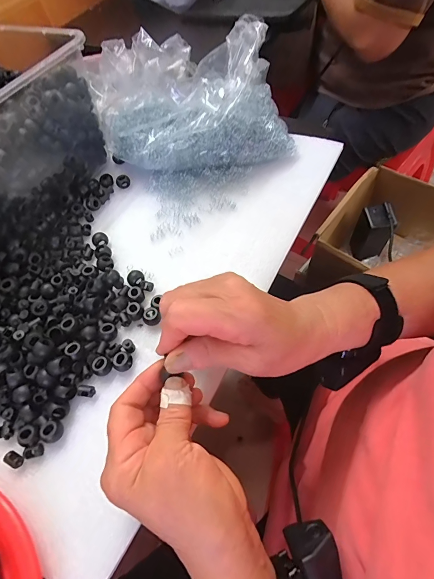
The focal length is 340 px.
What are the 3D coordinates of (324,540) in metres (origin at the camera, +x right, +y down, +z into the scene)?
(0.074, 0.172, 0.231)

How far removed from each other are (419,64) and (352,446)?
0.681 m

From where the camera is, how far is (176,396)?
0.786 feet

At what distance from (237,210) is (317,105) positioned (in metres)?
0.435

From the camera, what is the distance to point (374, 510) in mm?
246

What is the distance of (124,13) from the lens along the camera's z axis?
0.771 m

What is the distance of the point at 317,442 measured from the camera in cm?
39.4

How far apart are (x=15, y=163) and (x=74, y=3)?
64.9 cm

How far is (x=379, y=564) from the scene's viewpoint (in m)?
0.221

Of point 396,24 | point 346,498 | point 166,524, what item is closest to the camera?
point 166,524

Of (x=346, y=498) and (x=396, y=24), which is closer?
(x=346, y=498)

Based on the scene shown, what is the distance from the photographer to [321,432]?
395mm

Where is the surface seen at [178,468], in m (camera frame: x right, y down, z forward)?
(-0.023, 0.106, 0.201)

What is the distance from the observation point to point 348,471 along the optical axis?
291mm

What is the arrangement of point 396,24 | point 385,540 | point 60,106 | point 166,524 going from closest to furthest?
1. point 166,524
2. point 385,540
3. point 60,106
4. point 396,24

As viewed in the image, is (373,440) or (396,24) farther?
(396,24)

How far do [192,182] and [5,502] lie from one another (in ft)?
1.186

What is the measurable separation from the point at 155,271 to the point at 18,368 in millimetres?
153

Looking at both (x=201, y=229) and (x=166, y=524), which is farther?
(x=201, y=229)

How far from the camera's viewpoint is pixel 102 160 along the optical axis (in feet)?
1.489

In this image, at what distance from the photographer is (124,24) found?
0.795 m

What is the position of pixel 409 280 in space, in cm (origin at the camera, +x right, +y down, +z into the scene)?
(17.8, -0.8, 31.1)

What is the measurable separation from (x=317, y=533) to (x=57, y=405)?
0.220 metres
